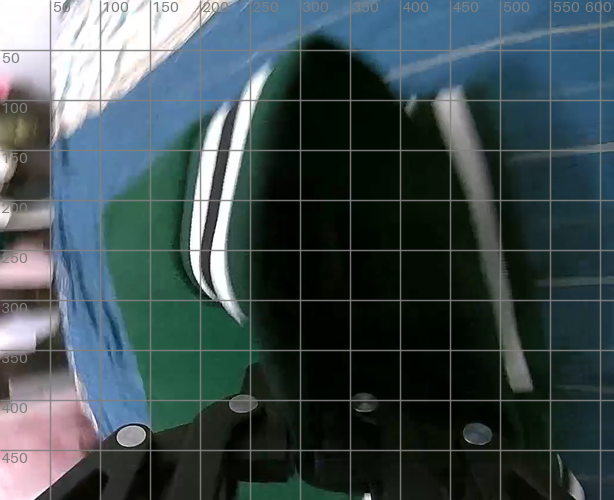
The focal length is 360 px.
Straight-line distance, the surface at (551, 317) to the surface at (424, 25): eighteen centimetres.
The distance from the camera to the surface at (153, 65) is forty centimetres.
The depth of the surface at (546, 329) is fourteen centimetres.
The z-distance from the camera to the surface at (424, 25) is eighteen centimetres.
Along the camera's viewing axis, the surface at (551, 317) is fourteen centimetres out.
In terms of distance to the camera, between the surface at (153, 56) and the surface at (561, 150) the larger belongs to the surface at (153, 56).
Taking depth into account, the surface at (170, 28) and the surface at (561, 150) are forty-five centimetres apart.
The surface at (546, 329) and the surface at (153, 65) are fifty centimetres apart.
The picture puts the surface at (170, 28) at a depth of thirty-seven centimetres.
